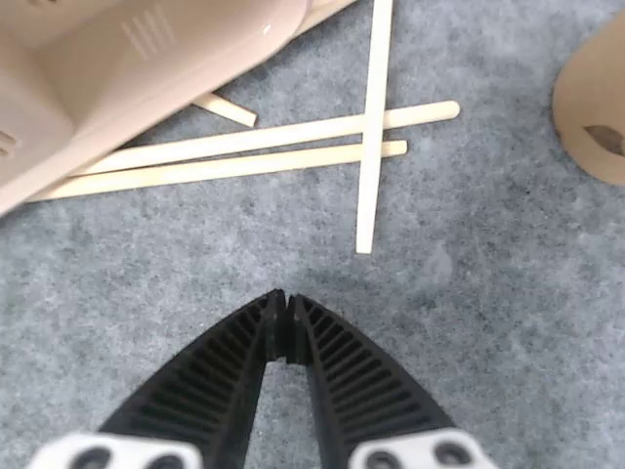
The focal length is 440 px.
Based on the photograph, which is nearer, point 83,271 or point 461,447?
point 461,447

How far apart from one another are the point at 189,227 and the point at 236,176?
0.071ft

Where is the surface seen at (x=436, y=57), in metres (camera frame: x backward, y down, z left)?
(-0.147, -0.059, -0.038)

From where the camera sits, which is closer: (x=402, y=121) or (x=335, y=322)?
(x=335, y=322)

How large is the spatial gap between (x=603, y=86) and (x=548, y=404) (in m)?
0.10

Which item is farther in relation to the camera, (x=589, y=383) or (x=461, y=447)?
(x=589, y=383)

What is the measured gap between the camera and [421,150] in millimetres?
144

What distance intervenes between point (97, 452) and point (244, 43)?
11.2cm

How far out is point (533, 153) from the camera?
0.480ft

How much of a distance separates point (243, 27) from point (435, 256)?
0.09 meters

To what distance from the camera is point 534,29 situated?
15.0 centimetres

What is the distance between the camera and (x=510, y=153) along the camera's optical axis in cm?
14.6

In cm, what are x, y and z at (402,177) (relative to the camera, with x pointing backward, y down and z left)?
(-14.3, -1.9, -2.6)

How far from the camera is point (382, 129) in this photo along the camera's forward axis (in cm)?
14.2

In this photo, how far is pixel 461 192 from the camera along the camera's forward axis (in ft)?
0.47

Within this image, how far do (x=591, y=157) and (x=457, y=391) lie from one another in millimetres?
84

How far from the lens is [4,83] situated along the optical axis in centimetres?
9.8

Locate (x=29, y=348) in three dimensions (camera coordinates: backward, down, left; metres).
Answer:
(-0.130, 0.034, 0.086)

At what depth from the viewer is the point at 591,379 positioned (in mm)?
141

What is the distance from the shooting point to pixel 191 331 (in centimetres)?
13.4

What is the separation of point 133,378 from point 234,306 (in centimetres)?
3.6

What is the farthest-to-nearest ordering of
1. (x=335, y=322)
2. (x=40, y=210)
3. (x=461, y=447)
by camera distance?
(x=40, y=210), (x=335, y=322), (x=461, y=447)

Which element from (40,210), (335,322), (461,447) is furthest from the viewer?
(40,210)
